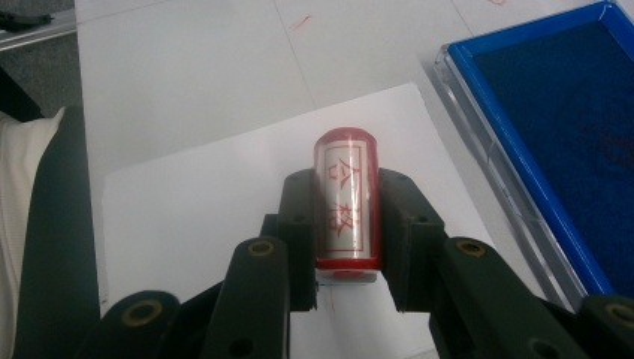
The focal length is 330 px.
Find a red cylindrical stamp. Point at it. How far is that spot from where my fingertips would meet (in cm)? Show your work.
Where the fingertips would meet: pixel (341, 204), depth ~ 11.2 cm
Red cylindrical stamp: pixel (346, 162), depth ~ 9.6 cm
Forward = object depth - fingertip depth = 9.6 - 11.2 = -1.6 cm
Right of the fingertips ~ 0.0 cm
Down from the fingertips ~ -1.4 cm
Distance = sqrt(forward**2 + right**2 + down**2) = sqrt((-1.6)**2 + 0.0**2 + (-1.4)**2) = 2.1 cm
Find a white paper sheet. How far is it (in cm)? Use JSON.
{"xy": [187, 202], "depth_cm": 13.6}
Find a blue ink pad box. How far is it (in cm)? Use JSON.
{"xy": [537, 78], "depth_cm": 14.0}
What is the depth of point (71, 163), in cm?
19.9
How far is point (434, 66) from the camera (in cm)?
16.1
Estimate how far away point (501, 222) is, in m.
0.134
